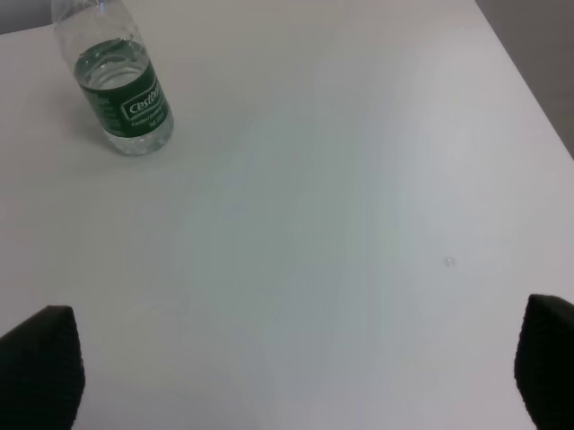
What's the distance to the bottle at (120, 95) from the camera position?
0.418 meters
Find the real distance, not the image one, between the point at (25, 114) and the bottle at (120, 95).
0.161 meters
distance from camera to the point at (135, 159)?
0.477 meters
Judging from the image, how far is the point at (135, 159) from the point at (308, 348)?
0.233 meters
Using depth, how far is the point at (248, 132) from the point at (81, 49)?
0.153 meters
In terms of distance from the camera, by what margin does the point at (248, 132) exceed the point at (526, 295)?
0.112 meters
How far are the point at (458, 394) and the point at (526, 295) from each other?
0.089 meters
